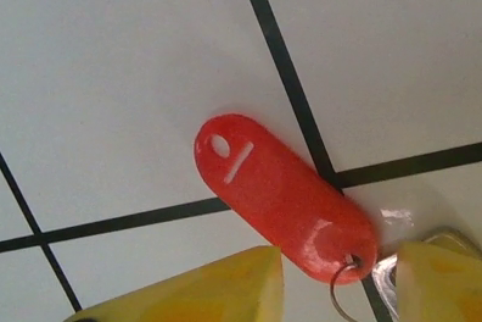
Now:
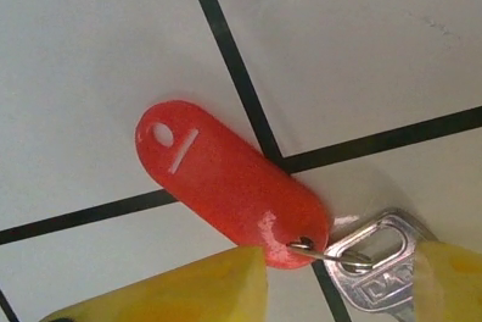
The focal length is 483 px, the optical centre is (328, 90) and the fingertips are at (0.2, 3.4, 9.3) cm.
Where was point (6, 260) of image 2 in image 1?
[74, 254]
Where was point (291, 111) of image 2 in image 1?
[344, 128]
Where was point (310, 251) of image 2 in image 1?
[360, 268]
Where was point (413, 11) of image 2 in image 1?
[469, 32]
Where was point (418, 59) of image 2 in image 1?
[474, 80]
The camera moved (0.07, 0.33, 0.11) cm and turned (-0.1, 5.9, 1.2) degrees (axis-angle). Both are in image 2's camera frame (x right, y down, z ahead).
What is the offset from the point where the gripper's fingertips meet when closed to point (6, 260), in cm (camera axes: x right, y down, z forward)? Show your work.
In image 1: (74, 254)
Lens distortion: small
With the camera's turn undone = (74, 254) rotated by (0.1, -5.9, -1.2) degrees = (11, 269)
Disparity in y = 269 − 260 = 9 px, too small to triangulate
Depth ≈ 13.2 cm
Right of the camera = (x − centre x) × depth ÷ focal length = (6 − 328) × 13.2 ÷ 483 = -8.8 cm
Down from the camera = (y − centre y) × depth ÷ focal length = (260 − 90) × 13.2 ÷ 483 = 4.6 cm
Offset = (right, down, depth) − fingertips = (-8.8, 4.6, 13.2) − (0.2, 3.4, 9.3) = (-9.0, 1.2, 3.9) cm
Would closing now pinch that exact spot? no
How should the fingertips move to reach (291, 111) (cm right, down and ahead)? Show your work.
In image 1: (344, 128)
Lens distortion: small
With the camera's turn undone = (344, 128) rotated by (0.1, -5.9, -1.2) degrees = (295, 127)
Disparity in y = 127 − 111 = 16 px
Pixels from centre = 127 − 90 = 37 px
Depth = (focal length × move down − pixels from centre × move ahead) ÷ disparity = (483 × 0.33 − 37 × 0.11) ÷ 16 = (159.39 − 4.07) ÷ 16 = 155.32 ÷ 16 = 9.7 cm
Right of the camera = (x − centre x) × depth ÷ focal length = (291 − 328) × 9.7 ÷ 483 = -0.7 cm
Down from the camera = (y − centre y) × depth ÷ focal length = (111 − 90) × 9.7 ÷ 483 = 0.4 cm
Offset = (right, down, depth) − fingertips = (-0.7, 0.4, 9.7) − (0.2, 3.4, 9.3) = (-0.9, -3.0, 0.4) cm
Would closing now pinch that exact spot? no
